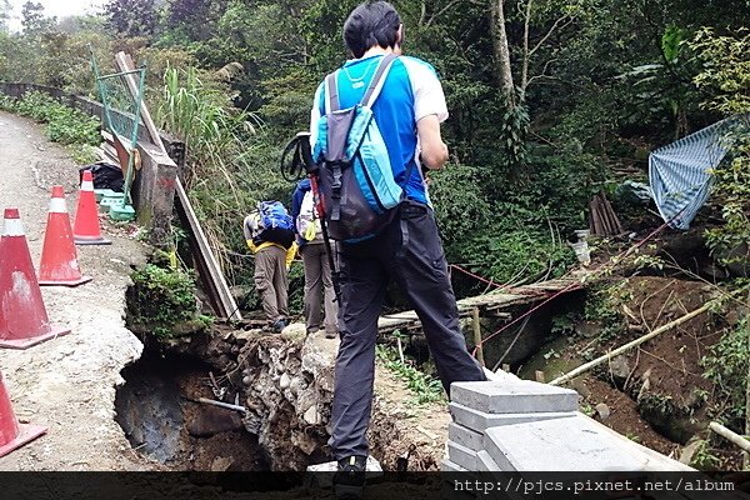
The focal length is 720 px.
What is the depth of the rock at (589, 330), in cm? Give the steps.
Endpoints: (574, 328), (600, 330)
Real span ≈ 36.3 cm
Span in pixels = √((600 − 574)² + (330 − 328)²) = 26 px
Depth = focal length × real span ÷ span in pixels = 720 × 36.3 ÷ 26 = 1005.2 cm
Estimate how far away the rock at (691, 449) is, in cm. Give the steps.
Endpoints: (698, 437), (682, 462)
Real span ≈ 28.5 cm
Span in pixels = √((698 − 682)² + (462 − 437)²) = 30 px
Depth = focal length × real span ÷ span in pixels = 720 × 28.5 ÷ 30 = 684.0 cm
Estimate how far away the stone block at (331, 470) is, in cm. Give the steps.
Endpoints: (307, 478), (382, 468)
Real span ≈ 32.9 cm
Span in pixels = √((382 − 307)² + (478 − 468)²) = 76 px
Depth = focal length × real span ÷ span in pixels = 720 × 32.9 ÷ 76 = 311.7 cm
